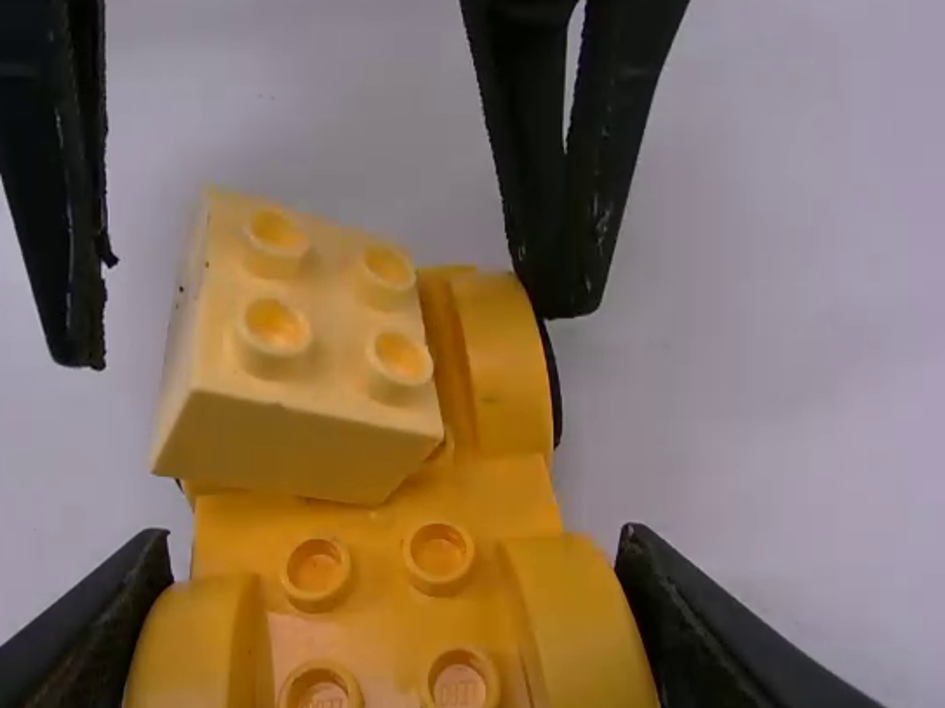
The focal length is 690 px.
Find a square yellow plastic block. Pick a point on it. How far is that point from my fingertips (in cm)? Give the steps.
Where the fingertips would meet: at (400, 567), depth ≈ 9.5 cm
Square yellow plastic block: at (298, 392), depth ≈ 8.1 cm
Forward = object depth - fingertip depth = 8.1 - 9.5 = -1.4 cm
Right of the fingertips ≈ -1.2 cm
Down from the fingertips ≈ -2.6 cm
Distance = √(forward² + right² + down²) = √((-1.4)² + (-1.2)² + (-2.6)²) = 3.2 cm
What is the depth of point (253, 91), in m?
0.219
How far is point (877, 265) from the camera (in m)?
0.144
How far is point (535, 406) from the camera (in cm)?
9.8
